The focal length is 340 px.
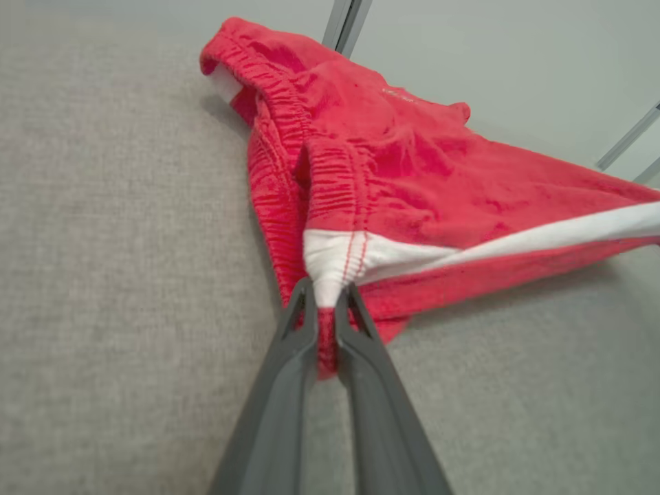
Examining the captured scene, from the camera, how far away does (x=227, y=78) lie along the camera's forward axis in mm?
182

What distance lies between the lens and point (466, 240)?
5.69 inches

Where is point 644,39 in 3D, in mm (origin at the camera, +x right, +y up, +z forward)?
(752, 498, 757)

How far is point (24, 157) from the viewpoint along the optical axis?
0.12m

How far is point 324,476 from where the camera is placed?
0.312 ft

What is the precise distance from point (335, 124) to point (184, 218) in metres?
0.09

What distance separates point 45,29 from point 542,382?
340 millimetres

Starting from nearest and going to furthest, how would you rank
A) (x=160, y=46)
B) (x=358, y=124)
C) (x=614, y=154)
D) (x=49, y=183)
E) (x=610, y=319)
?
(x=49, y=183) → (x=358, y=124) → (x=610, y=319) → (x=160, y=46) → (x=614, y=154)

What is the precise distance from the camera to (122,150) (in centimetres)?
14.5

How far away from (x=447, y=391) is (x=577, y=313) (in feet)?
0.38

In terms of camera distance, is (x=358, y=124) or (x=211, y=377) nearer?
(x=211, y=377)

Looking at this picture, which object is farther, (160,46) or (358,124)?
(160,46)

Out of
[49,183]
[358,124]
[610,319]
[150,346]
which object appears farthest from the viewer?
[610,319]

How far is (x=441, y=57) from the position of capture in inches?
26.40

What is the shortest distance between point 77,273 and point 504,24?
0.83 m

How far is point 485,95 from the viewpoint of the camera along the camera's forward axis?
2.523ft

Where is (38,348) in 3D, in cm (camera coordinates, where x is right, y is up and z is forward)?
(-7.6, -2.7, 8.8)

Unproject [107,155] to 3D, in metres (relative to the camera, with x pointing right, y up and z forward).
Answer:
(-0.093, 0.039, 0.140)

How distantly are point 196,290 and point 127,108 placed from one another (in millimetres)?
115

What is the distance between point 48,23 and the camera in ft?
0.69

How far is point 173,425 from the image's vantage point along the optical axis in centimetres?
8.9

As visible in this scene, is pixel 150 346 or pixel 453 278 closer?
pixel 150 346

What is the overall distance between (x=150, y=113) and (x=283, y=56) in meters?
0.08
